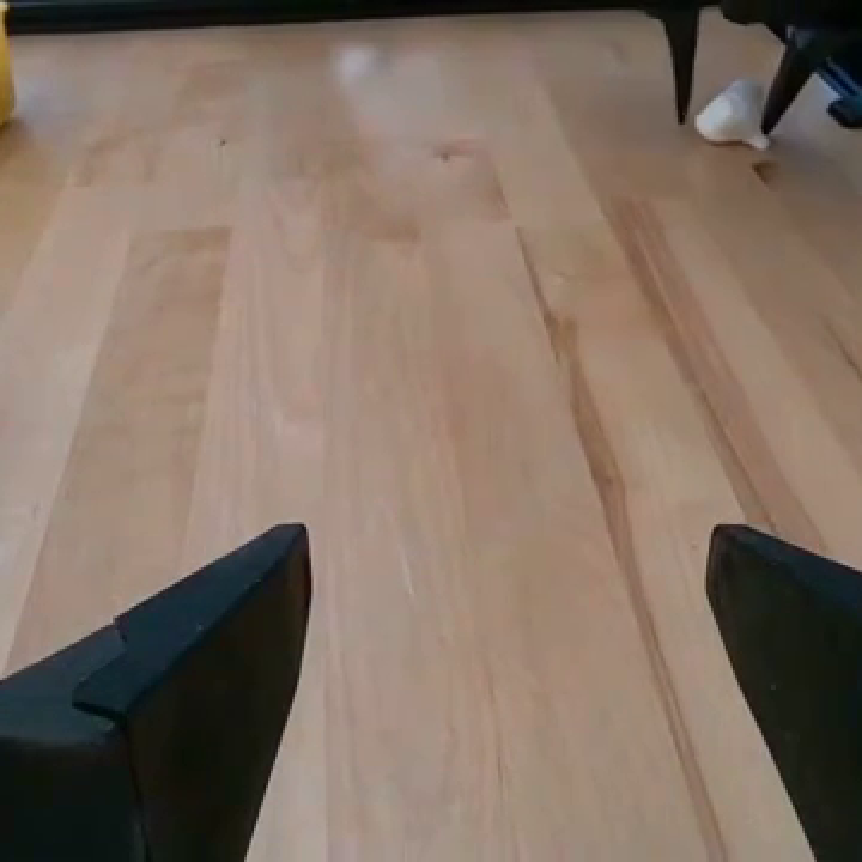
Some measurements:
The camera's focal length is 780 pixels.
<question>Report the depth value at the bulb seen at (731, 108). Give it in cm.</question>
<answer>around 43.3 centimetres</answer>
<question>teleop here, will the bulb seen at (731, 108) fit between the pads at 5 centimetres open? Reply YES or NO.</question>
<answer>YES</answer>
